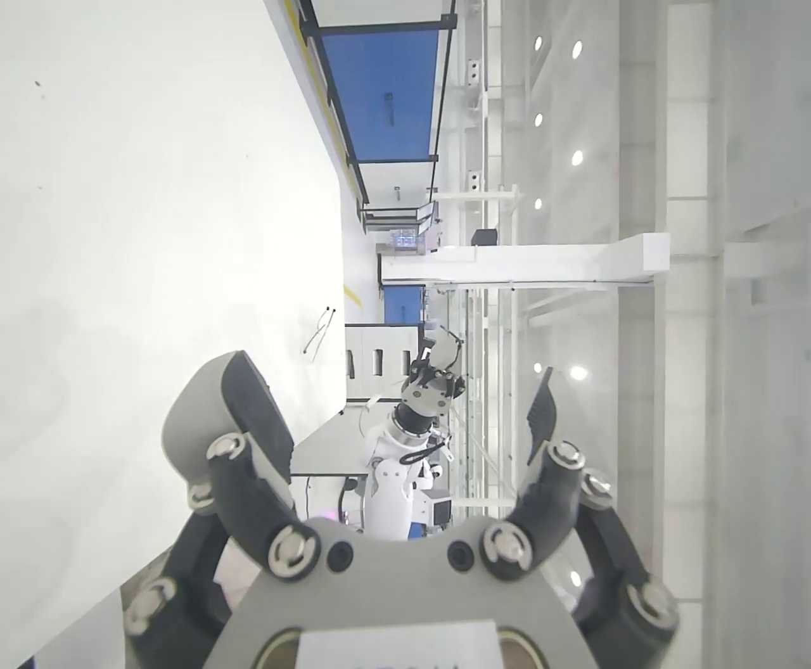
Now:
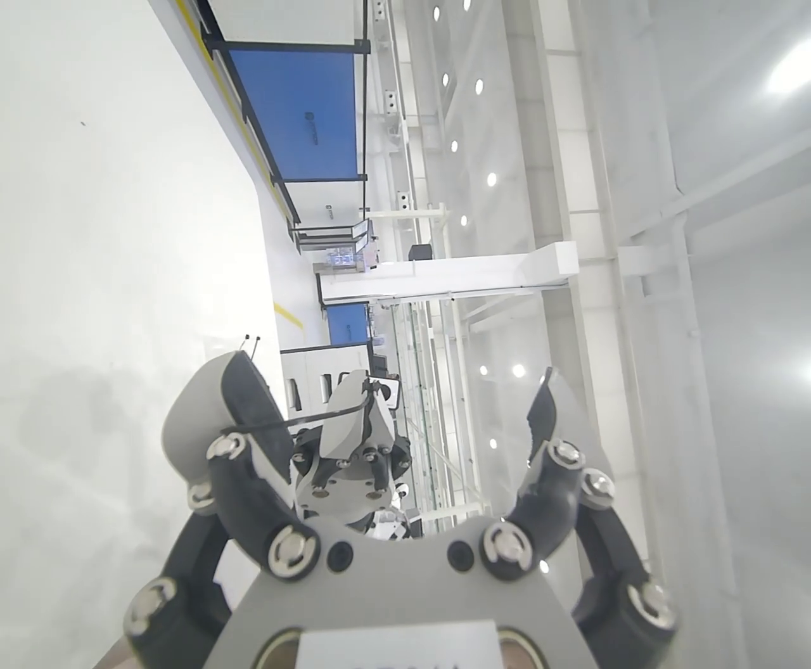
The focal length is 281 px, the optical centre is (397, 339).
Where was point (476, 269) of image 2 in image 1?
[544, 258]
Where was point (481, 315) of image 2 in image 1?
[543, 309]
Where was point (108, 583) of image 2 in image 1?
hidden
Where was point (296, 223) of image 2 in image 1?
[365, 203]
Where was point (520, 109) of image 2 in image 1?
[624, 75]
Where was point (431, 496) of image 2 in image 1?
[464, 485]
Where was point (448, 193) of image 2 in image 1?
[525, 173]
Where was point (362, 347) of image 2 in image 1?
[414, 329]
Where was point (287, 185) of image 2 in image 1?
[361, 166]
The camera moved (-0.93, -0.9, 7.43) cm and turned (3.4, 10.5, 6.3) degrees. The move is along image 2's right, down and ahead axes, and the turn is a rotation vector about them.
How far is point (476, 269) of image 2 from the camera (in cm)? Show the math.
Same point in image 1: (544, 258)
Lens distortion: small
With the camera's turn undone = (544, 258) rotated by (-3.4, -10.5, -6.3) degrees = (474, 269)
Disparity in x = 474 - 476 = -2 px, too small to triangulate
Depth ≈ 329.6 cm
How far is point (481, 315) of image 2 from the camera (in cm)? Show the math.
Same point in image 1: (543, 309)
Lens distortion: small
With the camera's turn undone = (543, 309) rotated by (-3.4, -10.5, -6.3) degrees = (479, 315)
Disparity in x = 479 - 481 = -2 px, too small to triangulate
Depth ≈ 450.2 cm
